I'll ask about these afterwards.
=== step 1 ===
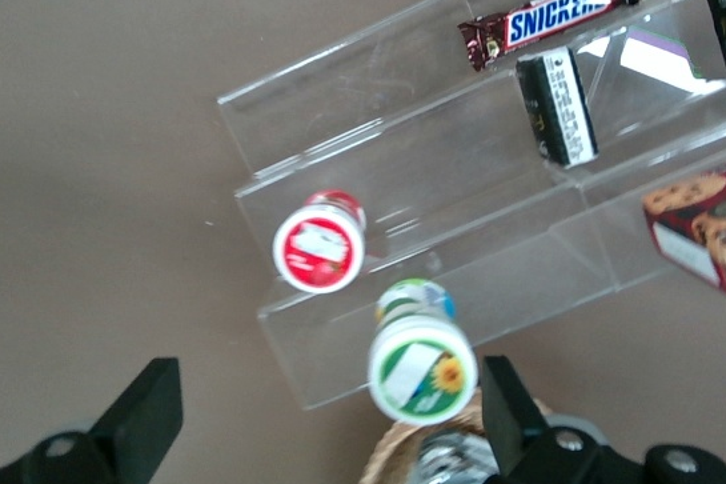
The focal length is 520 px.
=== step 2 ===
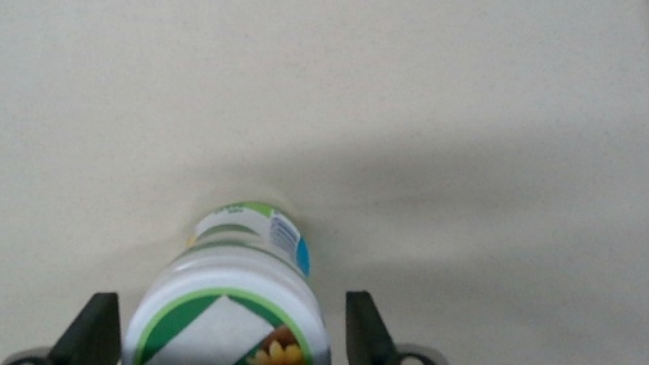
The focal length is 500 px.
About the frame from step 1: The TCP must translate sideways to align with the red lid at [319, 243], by 2.0 cm left.
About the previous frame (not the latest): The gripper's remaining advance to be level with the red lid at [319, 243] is 16.4 cm.
